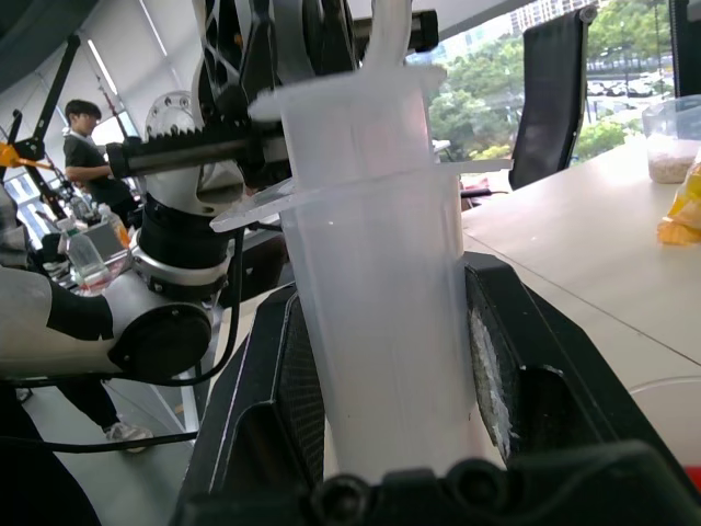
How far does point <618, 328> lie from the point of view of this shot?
36.1 cm
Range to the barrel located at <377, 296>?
7.6 cm
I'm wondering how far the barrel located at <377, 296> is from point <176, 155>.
8.1 cm
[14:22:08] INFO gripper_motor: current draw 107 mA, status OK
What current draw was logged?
107 mA
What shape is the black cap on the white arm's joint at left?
Round
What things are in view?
In view are a translucent plastic syringe-like tube, black gripper jaws, a white and black robot arm, a table, a chair, bottles, a person and trees outside a window.
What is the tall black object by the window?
It is the back of an office chair.
